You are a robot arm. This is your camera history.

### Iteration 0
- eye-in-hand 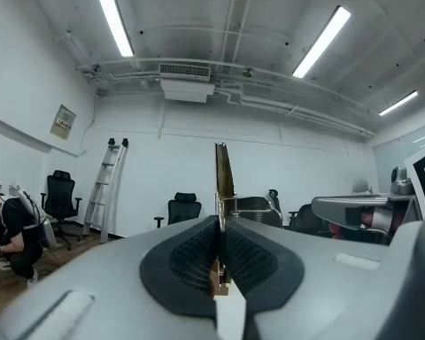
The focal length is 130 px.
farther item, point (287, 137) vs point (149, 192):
point (287, 137)

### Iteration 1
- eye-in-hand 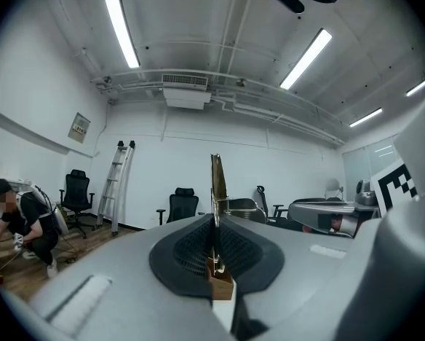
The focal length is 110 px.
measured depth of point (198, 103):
6.32 m
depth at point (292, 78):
3.57 m
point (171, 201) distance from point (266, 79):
9.61 m
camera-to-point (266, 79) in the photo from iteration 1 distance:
5.76 m
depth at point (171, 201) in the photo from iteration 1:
5.03 m
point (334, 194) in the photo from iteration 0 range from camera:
7.51 m
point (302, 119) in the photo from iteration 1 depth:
7.71 m
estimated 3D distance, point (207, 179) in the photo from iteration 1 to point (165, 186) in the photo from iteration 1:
2.55 m
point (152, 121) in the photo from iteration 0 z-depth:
7.52 m
